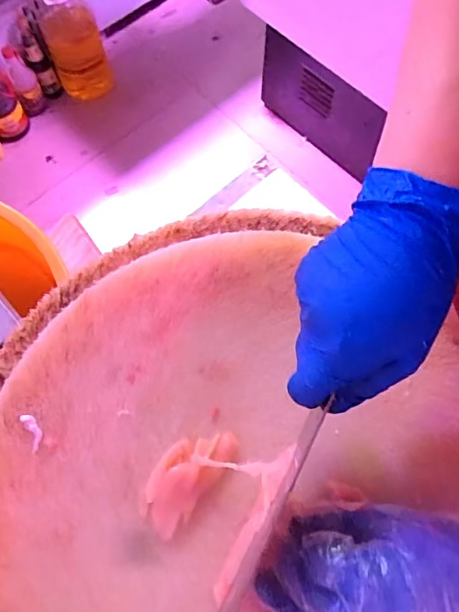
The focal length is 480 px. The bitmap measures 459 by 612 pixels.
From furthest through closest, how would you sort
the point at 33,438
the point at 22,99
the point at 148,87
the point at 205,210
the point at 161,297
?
1. the point at 148,87
2. the point at 22,99
3. the point at 205,210
4. the point at 161,297
5. the point at 33,438

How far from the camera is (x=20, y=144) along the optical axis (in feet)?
4.657

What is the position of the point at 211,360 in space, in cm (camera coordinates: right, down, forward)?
(-1.3, 4.2, 36.5)

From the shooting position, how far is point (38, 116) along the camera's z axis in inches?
55.83

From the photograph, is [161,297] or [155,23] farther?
[155,23]

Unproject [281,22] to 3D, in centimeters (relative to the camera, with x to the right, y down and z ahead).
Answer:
(11.5, -62.9, 106.9)

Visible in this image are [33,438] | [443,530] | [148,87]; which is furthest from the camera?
[148,87]

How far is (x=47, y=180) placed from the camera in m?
1.471

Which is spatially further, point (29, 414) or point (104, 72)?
point (104, 72)

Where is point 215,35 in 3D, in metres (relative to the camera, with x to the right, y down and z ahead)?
(-0.048, -0.910, 1.615)

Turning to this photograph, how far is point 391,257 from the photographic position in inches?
9.38

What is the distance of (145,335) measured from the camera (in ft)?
1.203

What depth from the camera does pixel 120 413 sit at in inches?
13.70

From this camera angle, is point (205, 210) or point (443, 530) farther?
point (205, 210)

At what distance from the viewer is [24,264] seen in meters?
1.032

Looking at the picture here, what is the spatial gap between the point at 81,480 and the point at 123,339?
0.104 meters

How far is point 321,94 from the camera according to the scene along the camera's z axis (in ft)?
4.087

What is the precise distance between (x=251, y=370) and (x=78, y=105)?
53.60 inches

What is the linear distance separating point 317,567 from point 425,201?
0.649 feet

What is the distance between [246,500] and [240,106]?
135.2cm

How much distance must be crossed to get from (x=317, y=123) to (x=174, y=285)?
3.776 feet

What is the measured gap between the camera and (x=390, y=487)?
0.343m

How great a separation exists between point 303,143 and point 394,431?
1256 millimetres
